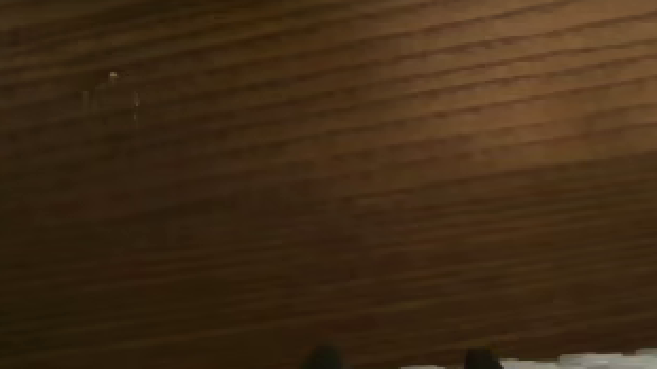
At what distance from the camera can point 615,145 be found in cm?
22.1

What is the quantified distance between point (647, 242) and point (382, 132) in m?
0.093

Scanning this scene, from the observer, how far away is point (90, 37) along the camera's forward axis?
9.20 inches

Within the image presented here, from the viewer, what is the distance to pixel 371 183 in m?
0.219

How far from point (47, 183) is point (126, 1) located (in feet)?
0.215

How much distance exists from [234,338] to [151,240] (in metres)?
0.039

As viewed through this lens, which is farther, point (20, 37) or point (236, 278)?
point (20, 37)

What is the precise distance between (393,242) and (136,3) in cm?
11.8

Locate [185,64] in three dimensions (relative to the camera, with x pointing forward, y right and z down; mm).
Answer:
(230, -46, -40)

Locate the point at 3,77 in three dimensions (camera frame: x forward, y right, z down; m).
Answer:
(0.232, -0.104, -0.035)

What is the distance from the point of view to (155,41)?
0.763ft

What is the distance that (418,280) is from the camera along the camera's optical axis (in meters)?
0.212

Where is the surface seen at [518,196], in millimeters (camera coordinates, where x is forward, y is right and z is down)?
(217, 61, 4)

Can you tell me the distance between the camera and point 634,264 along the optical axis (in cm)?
21.2

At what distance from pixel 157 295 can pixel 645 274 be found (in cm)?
15.1

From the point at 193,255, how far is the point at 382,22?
0.322 feet

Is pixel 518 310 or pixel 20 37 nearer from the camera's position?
pixel 518 310

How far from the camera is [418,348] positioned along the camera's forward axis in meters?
0.207

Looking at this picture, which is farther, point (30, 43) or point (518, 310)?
point (30, 43)

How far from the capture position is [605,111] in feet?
0.733

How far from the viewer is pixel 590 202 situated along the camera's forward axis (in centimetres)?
21.6
